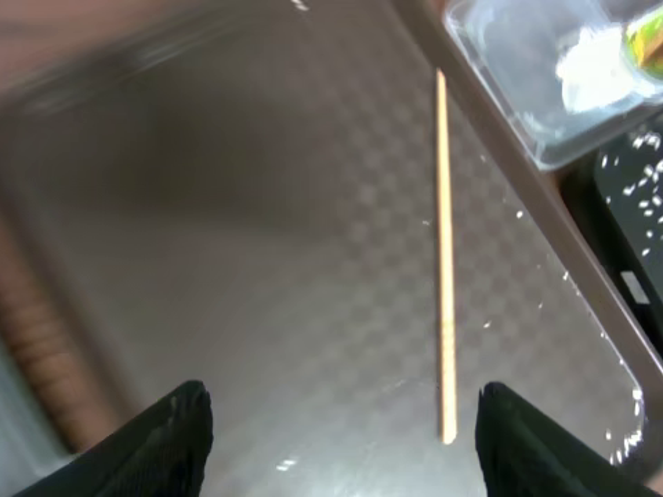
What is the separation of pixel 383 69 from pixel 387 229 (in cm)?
11.2

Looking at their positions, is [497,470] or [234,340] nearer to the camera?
[497,470]

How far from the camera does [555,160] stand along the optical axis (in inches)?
12.29

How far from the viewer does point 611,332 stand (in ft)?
0.971

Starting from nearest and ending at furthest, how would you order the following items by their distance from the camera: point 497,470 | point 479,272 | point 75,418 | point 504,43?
point 497,470 → point 75,418 → point 479,272 → point 504,43

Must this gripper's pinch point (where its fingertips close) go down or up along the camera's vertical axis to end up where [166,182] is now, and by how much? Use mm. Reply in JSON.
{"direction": "up", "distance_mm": 74}

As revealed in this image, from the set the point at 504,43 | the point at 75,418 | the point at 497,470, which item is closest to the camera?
the point at 497,470

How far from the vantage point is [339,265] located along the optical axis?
283mm

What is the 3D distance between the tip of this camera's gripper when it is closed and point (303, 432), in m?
0.186

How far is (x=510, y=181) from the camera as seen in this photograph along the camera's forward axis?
12.08 inches

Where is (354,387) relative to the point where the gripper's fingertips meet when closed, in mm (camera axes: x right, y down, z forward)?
(14, 51, 177)

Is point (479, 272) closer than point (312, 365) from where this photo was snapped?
No

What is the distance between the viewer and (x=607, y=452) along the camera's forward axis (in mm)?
285

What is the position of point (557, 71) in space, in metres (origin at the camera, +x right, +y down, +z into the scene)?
(0.159, -0.125, 0.311)

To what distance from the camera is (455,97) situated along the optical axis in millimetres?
312

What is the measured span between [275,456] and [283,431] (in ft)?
0.048

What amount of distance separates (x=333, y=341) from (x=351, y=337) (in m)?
0.011

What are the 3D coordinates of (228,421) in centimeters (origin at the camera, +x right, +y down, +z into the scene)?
(-6.0, 10.1, 26.0)

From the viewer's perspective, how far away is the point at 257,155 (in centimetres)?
28.7

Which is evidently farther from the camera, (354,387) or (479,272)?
(479,272)

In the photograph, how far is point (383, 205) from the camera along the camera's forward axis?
29.3cm

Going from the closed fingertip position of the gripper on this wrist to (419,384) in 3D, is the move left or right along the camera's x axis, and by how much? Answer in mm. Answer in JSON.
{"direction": "right", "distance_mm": 54}

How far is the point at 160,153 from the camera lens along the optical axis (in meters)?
0.279

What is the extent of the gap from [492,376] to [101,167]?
0.275 meters

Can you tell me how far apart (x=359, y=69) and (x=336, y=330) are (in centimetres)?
17.6

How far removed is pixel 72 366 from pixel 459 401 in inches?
9.03

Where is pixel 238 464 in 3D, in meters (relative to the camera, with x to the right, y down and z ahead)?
(-0.054, 0.124, 0.258)
